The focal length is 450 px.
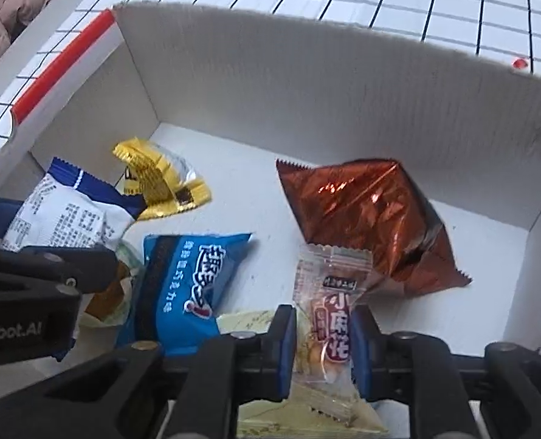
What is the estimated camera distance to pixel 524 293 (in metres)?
0.201

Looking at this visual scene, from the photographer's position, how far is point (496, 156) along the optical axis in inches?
8.28

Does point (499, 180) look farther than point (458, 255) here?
No

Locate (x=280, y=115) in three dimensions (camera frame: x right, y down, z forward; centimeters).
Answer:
(0.5, -6.3, 26.9)

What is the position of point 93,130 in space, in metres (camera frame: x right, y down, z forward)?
(-0.117, -0.057, 0.277)

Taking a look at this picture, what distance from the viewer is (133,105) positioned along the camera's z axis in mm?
306

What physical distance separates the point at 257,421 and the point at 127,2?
9.59 inches

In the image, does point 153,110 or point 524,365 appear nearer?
point 524,365

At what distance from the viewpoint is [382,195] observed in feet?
0.675

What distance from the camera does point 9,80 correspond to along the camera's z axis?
432 mm

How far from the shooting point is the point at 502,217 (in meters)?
0.245

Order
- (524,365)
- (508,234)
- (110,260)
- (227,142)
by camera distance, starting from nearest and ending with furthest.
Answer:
(524,365), (110,260), (508,234), (227,142)

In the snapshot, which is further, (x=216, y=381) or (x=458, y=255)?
(x=458, y=255)

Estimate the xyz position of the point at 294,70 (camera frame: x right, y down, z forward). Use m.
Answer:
(0.012, -0.080, 0.234)

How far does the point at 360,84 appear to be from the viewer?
22.0 centimetres

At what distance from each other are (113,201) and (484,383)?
17.1cm

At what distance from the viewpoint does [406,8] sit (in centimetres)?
37.3

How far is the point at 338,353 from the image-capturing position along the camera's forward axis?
0.143 meters

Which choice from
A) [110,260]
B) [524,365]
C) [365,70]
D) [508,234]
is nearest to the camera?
[524,365]

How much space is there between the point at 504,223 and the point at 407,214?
9.6 centimetres

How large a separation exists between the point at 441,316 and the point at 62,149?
0.242 meters

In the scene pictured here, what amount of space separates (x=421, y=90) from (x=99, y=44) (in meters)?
0.193

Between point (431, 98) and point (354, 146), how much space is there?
6.5 cm
